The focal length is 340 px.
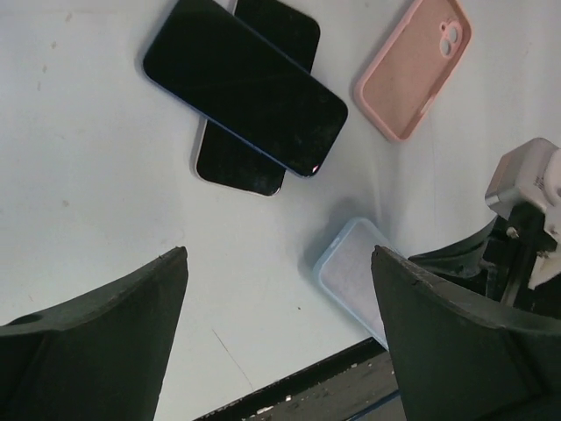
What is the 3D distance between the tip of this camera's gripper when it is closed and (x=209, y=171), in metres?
0.126

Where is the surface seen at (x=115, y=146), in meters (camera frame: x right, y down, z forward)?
(-0.113, -0.044, 0.228)

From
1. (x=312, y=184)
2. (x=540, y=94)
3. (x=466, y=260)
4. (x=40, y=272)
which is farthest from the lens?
(x=540, y=94)

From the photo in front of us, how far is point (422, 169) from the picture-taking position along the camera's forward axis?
1.173 feet

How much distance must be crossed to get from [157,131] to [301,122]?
0.107 metres

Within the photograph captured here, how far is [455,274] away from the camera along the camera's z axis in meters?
0.261

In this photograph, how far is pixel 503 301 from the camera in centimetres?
21.4

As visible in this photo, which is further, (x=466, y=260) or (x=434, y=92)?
(x=434, y=92)

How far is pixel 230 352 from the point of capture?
28.8 cm

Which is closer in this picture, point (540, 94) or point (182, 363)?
point (182, 363)

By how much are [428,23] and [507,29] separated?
5.14 inches

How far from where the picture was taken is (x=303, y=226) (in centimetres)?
30.2

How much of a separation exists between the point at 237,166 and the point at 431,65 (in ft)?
0.751

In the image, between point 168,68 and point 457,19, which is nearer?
point 168,68

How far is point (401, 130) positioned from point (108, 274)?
11.18 inches

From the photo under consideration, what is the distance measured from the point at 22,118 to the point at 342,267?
0.869 ft

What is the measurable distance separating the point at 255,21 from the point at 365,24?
109 millimetres

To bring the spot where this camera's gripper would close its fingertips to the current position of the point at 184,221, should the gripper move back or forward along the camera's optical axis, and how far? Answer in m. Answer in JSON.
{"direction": "forward", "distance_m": 0.106}

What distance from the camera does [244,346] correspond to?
293 millimetres

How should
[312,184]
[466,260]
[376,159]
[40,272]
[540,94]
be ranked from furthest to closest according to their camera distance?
[540,94] → [376,159] → [312,184] → [466,260] → [40,272]

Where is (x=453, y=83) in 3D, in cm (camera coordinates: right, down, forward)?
(18.1, -13.7, 36.0)

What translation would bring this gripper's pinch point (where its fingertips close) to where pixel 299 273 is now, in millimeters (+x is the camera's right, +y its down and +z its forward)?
(16, 36, 158)

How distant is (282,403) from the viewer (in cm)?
31.8

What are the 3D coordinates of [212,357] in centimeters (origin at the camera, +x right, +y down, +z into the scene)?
(-5.9, 11.9, 28.1)

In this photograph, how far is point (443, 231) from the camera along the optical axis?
0.387 meters

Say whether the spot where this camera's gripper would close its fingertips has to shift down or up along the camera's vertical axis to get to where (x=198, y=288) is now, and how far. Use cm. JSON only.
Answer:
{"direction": "down", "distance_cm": 4.1}

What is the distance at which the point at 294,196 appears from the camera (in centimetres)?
29.4
